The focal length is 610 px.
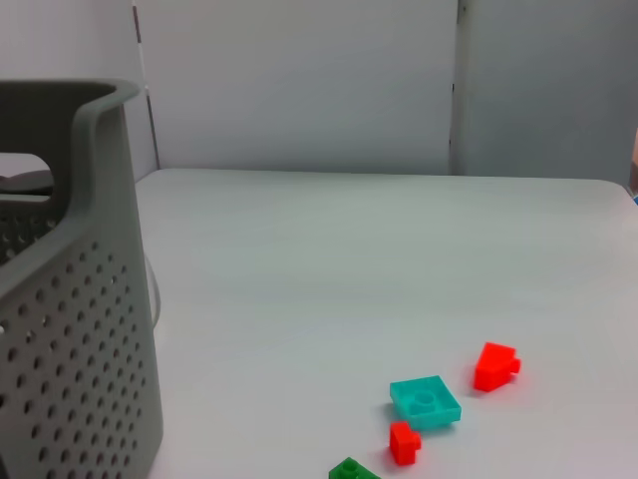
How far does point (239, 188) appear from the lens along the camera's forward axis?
744 millimetres

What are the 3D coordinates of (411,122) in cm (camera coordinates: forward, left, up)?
(78.5, -12.7, 15.6)

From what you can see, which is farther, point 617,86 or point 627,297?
point 617,86

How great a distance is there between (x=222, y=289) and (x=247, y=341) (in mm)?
84

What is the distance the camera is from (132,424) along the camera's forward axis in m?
0.28

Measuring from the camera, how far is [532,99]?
766 millimetres

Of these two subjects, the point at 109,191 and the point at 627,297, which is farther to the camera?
the point at 627,297

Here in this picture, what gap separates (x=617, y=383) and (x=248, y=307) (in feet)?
0.85

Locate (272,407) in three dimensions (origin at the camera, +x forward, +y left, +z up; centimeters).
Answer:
(36.5, 2.4, -9.8)

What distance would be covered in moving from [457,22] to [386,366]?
19.66 inches

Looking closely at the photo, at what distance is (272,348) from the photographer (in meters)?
0.42

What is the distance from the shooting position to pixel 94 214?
0.22m

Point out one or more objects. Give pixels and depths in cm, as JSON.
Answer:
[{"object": "teal block", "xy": [426, 401], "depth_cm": 35.0}, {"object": "bin wall", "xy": [84, 329], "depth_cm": 23.2}]

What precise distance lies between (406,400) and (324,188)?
1.364 feet

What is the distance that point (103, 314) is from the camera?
24.6 centimetres

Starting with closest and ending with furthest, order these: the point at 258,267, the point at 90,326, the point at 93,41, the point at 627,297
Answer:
1. the point at 90,326
2. the point at 627,297
3. the point at 258,267
4. the point at 93,41

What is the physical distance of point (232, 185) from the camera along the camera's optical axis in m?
0.75

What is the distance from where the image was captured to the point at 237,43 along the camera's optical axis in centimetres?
76.1
